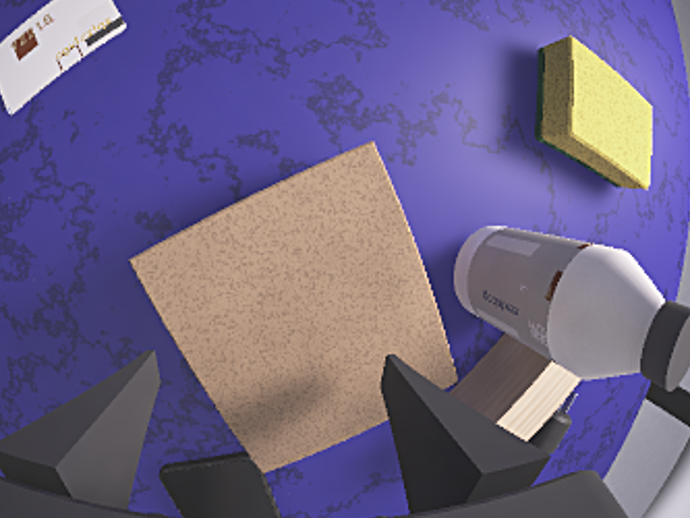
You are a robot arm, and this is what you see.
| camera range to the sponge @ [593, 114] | 18 cm |
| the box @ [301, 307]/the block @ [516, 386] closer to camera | the box |
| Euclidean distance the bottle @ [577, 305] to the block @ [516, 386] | 9 cm |
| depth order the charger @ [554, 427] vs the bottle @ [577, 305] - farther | the charger |
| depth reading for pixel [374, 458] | 22 cm |
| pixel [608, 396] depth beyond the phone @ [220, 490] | 10 cm |
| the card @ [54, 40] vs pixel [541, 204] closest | the card @ [54, 40] |
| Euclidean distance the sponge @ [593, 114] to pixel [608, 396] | 27 cm |
